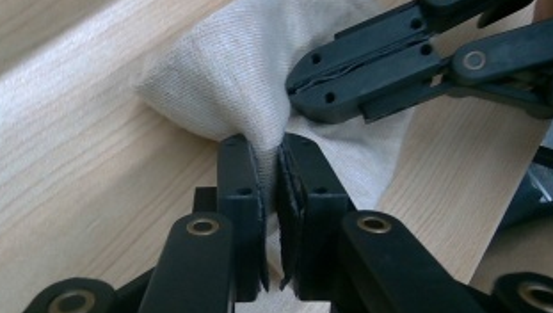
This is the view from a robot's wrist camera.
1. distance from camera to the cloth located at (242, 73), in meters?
0.089 meters.
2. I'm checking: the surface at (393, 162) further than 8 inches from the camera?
No.
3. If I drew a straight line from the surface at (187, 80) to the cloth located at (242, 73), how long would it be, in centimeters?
1.3 centimeters.
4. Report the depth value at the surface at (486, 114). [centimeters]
19.3 centimeters.
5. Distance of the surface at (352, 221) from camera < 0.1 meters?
Yes.
